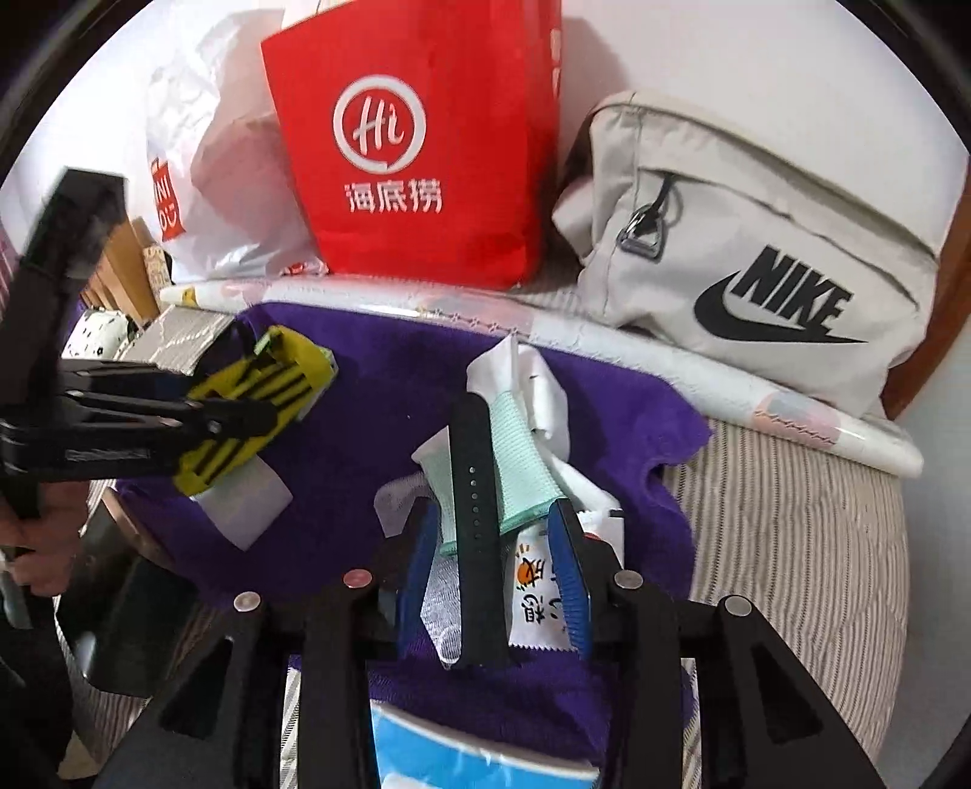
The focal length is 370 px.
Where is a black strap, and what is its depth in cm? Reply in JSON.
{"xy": [477, 535], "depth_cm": 17.0}
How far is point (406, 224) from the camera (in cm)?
28.0
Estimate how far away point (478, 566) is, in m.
0.165
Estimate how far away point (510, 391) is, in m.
0.171
